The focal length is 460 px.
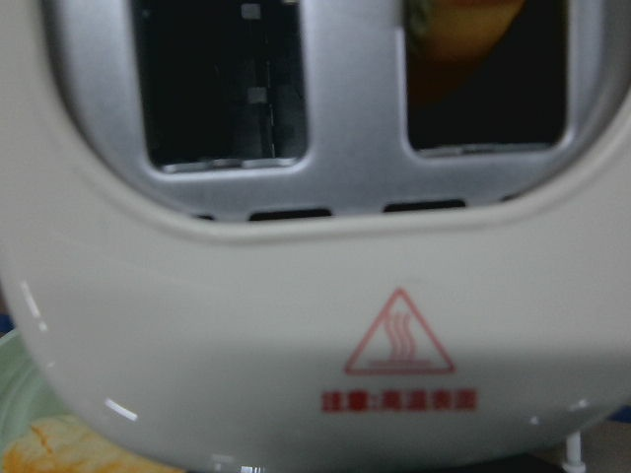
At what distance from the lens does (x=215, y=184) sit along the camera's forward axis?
74 mm

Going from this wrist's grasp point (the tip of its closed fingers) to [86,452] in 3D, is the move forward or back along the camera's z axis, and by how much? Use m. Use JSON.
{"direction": "forward", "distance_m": 0.044}

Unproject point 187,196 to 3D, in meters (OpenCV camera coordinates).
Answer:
(-0.021, -0.006, 0.073)

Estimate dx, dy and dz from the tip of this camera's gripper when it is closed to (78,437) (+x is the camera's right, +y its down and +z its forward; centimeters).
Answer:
(-12.3, 3.4, 4.9)

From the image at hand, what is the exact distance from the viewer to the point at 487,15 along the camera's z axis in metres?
0.067

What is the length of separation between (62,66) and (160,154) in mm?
19

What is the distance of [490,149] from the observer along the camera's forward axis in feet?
0.251

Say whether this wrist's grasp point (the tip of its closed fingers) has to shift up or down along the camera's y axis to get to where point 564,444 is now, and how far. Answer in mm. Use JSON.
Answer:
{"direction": "down", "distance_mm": 57}

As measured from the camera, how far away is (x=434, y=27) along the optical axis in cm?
7.0

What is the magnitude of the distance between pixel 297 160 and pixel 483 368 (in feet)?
0.150

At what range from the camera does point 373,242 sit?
0.072 m

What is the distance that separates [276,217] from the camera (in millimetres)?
74

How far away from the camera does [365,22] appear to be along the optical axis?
71 millimetres

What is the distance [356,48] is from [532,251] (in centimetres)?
4.3

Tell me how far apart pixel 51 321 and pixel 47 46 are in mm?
43

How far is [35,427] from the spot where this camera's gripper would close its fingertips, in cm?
16.0

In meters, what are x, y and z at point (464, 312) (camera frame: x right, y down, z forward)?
(0.023, 0.013, 0.073)

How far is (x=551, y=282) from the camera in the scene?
0.073 m

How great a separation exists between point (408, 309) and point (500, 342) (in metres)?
0.016

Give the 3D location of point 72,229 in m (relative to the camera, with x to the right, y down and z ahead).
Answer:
(-0.039, -0.001, 0.071)

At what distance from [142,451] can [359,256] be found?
0.052 meters

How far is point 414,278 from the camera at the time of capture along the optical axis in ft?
0.237
